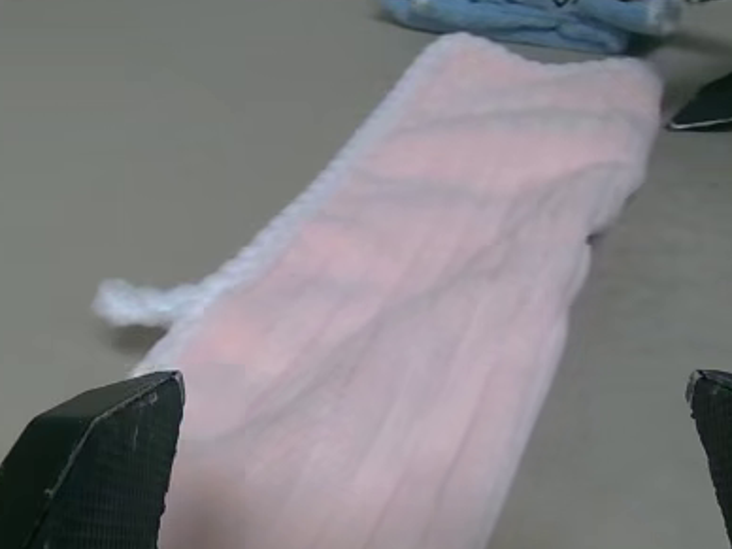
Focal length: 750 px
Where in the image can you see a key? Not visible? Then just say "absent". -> absent
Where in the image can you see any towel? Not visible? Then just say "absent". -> x=404, y=314
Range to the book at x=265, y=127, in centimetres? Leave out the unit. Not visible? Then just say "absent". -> absent
